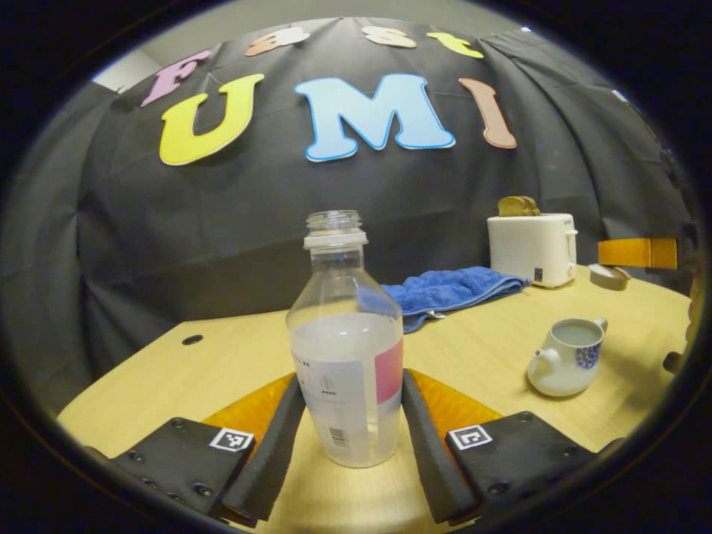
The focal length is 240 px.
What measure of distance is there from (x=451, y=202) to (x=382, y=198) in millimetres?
181

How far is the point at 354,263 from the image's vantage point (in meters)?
0.111

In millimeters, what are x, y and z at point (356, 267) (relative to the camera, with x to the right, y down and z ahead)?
(0, 0, 112)

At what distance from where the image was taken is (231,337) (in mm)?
452

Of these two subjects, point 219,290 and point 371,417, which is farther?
point 219,290

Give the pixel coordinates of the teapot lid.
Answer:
(609, 276)

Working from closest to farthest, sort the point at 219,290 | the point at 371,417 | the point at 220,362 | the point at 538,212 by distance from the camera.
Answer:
the point at 371,417
the point at 220,362
the point at 538,212
the point at 219,290

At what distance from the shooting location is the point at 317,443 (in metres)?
0.159

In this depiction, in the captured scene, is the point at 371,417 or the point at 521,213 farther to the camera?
the point at 521,213

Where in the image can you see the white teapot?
(567, 360)

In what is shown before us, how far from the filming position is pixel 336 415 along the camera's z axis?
97 mm

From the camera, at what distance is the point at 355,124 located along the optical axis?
45.2 centimetres

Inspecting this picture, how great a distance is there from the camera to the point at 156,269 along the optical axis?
0.507 m

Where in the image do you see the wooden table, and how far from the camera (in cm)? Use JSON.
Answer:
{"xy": [227, 356], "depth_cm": 36.6}

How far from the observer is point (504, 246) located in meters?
0.507

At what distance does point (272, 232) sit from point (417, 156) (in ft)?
1.326

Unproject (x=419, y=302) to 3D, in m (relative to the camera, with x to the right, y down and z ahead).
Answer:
(0.117, 0.073, 0.415)

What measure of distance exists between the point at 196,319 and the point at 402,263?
24.25 inches

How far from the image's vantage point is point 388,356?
99 mm

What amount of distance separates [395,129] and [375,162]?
11.9cm
